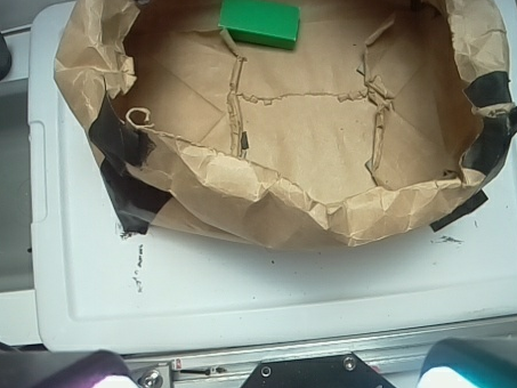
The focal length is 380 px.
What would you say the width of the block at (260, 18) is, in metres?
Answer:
Just about 0.036 metres.
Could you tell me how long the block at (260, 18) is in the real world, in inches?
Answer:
Somewhere around 2.5 inches.
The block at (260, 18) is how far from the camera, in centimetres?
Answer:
The camera is 28.9 centimetres from the block at (260, 18).
